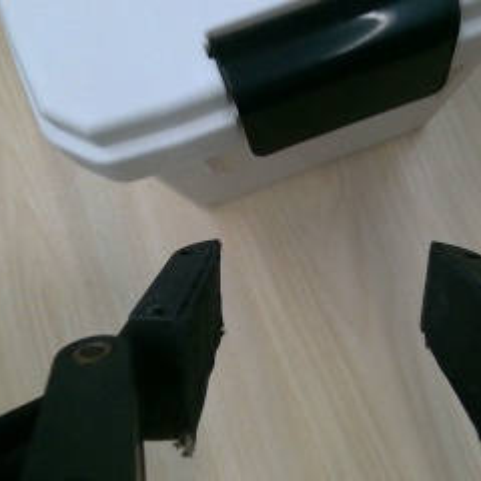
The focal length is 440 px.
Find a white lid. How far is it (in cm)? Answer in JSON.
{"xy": [135, 109], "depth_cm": 11.7}
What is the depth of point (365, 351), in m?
0.25
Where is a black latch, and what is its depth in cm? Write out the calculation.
Pixel: (343, 59)
Edges: (233, 97), (460, 23)
Span in pixels = √((460 − 233)² + (97 − 23)²) = 239 px
Actual span ≈ 6.5 cm
Distance from the camera = focal length × actual span / span in pixels = 440 × 6.5 / 239 = 12.0 cm
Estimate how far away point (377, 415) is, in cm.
24.6
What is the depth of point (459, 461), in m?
0.24
